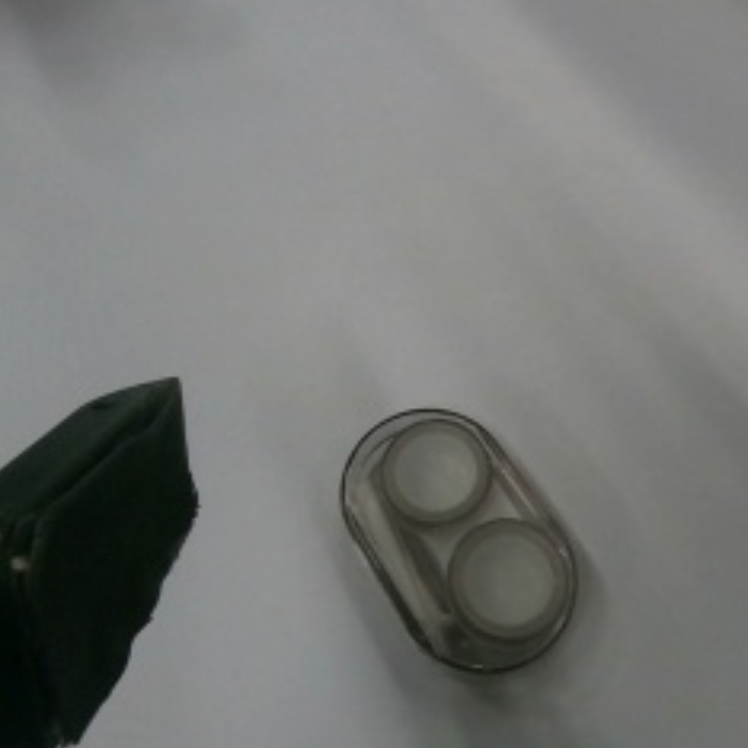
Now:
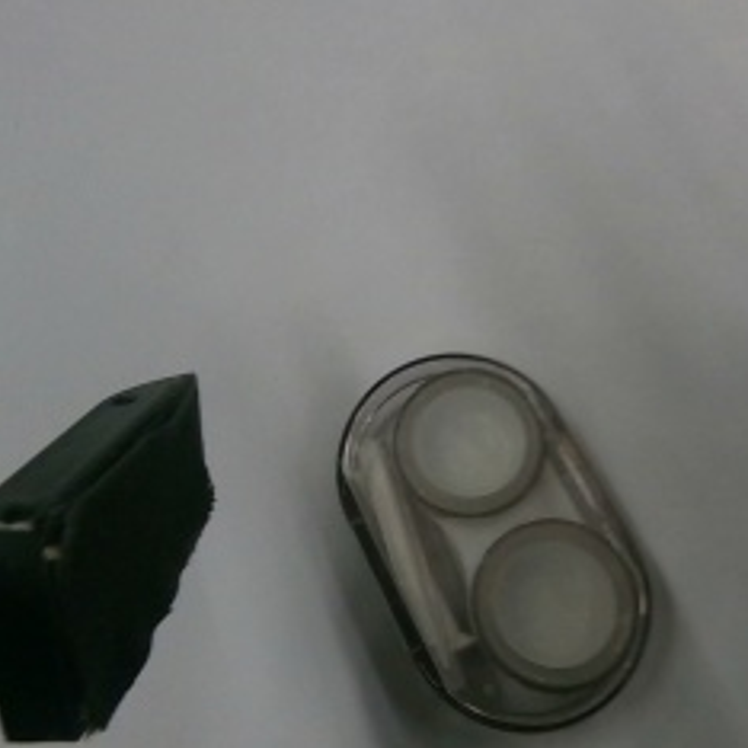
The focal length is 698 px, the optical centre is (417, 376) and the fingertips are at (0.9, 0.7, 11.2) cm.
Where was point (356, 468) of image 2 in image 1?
[355, 502]
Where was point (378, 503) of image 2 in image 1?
[374, 523]
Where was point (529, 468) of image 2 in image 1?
[480, 486]
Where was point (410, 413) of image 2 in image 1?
[392, 455]
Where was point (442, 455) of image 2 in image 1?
[417, 483]
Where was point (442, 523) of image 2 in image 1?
[421, 535]
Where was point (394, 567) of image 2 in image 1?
[390, 567]
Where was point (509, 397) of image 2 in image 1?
[463, 437]
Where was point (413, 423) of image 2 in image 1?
[395, 462]
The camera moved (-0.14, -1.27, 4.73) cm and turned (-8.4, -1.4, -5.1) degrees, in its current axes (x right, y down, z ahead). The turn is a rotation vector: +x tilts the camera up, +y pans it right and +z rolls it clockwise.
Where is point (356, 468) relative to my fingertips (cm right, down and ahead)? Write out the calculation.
Match in image 1: (355, 502)
Lens distortion: small
Without the rotation = (355, 502) rotated by (8.4, 1.4, 5.1) degrees = (367, 393)
Shift in y = 393 - 468 = -75 px
Pixels from centre = 393 - 376 = 17 px
Depth = (focal length · move down - pixels from centre · move ahead) / shift = (698 · (-1.27) - 17 · 4.73) / (-75) = (-886.46 - 80.41) / (-75) = -966.87 / (-75) = 12.9 cm
Right of the camera = (x - centre x) · depth / focal length = (356 - 417) · 12.9 / 698 = -1.1 cm
Down from the camera = (y - centre y) · depth / focal length = (468 - 376) · 12.9 / 698 = 1.7 cm
Offset = (right, down, depth) - fingertips = (-1.1, 1.7, 12.9) - (0.9, 0.7, 11.2) = (-2.0, 1.0, 1.7) cm
Would the fingertips close on that exact spot? maybe
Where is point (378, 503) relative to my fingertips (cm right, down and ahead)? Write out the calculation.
Match in image 1: (374, 523)
Lens distortion: small
Without the rotation = (374, 523) rotated by (8.4, 1.4, 5.1) degrees = (384, 415)
Shift in y = 415 - 503 = -88 px
Pixels from centre = 415 - 376 = 39 px
Depth = (focal length · move down - pixels from centre · move ahead) / shift = (698 · (-1.27) - 39 · 4.73) / (-88) = (-886.46 - 184.47) / (-88) = -1070.93 / (-88) = 12.2 cm
Right of the camera = (x - centre x) · depth / focal length = (378 - 417) · 12.2 / 698 = -0.7 cm
Down from the camera = (y - centre y) · depth / focal length = (503 - 376) · 12.2 / 698 = 2.2 cm
Offset = (right, down, depth) - fingertips = (-0.7, 2.2, 12.2) - (0.9, 0.7, 11.2) = (-1.6, 1.5, 1.0) cm
Would the fingertips close on that exact spot? no
